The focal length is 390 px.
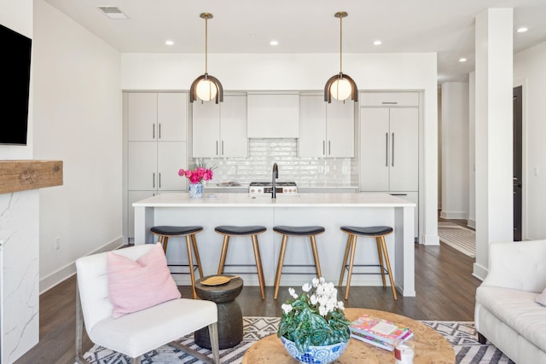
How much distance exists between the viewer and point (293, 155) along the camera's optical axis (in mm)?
6426

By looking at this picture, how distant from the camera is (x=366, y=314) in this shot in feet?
6.99

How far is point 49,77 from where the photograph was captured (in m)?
3.88

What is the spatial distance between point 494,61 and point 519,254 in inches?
92.5

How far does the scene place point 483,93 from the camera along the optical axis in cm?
412

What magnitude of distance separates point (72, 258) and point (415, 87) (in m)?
5.16

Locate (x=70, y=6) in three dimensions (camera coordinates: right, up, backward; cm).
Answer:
(-210, 183, -403)

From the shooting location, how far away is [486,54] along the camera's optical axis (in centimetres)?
409

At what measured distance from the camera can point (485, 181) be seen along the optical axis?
13.4 feet

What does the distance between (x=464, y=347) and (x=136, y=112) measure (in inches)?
202

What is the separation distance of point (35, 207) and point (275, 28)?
332 cm

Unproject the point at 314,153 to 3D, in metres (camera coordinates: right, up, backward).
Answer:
(0.65, 0.44, -6.10)

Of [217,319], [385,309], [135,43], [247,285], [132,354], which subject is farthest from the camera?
[135,43]

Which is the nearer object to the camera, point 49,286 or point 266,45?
point 49,286

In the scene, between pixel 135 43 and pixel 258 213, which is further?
pixel 135 43

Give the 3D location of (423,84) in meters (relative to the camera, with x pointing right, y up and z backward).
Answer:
(2.26, 1.46, -5.82)

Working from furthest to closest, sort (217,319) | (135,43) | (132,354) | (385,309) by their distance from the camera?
(135,43) → (385,309) → (217,319) → (132,354)

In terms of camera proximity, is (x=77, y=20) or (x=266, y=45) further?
(x=266, y=45)

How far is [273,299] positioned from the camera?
11.6ft

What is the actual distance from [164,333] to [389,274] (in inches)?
88.6

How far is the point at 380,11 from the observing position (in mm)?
4176

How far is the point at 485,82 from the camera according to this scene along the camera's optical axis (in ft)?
13.4

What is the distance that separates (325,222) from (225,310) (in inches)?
66.1
